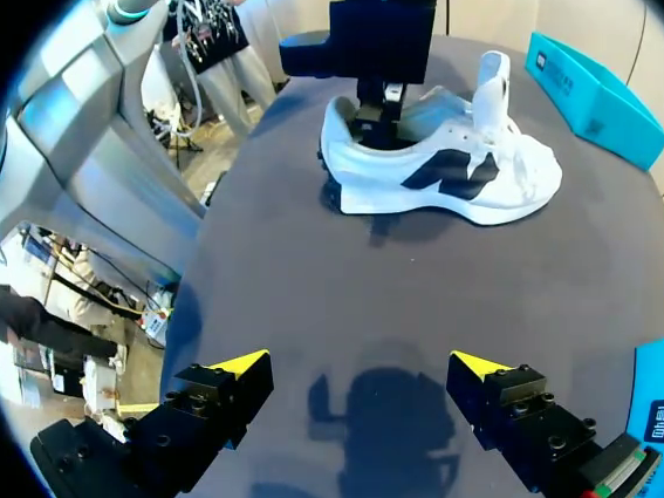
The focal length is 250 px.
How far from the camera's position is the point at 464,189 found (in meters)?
0.214

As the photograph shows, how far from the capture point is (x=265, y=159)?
0.371 m

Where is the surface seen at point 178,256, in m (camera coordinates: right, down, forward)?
(-0.454, 0.013, 0.626)

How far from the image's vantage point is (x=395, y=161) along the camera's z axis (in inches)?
8.02

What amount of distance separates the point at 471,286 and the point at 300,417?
21.4 centimetres

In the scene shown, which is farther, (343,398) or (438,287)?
(438,287)

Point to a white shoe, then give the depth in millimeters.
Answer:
(460, 171), 201 millimeters

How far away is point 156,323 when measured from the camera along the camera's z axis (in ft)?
2.535

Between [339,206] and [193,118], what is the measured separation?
3.033m

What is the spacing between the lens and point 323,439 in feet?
0.600

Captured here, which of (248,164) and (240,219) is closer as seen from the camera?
(240,219)

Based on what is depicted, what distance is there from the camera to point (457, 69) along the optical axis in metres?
0.411

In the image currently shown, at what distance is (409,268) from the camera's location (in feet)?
0.783

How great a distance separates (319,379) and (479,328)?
162 millimetres

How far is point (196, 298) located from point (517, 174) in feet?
1.335

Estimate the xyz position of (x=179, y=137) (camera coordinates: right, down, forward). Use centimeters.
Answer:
(-157.3, -114.1, 197.8)

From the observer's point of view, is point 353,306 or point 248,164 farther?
point 248,164

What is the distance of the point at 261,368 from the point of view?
0.100m
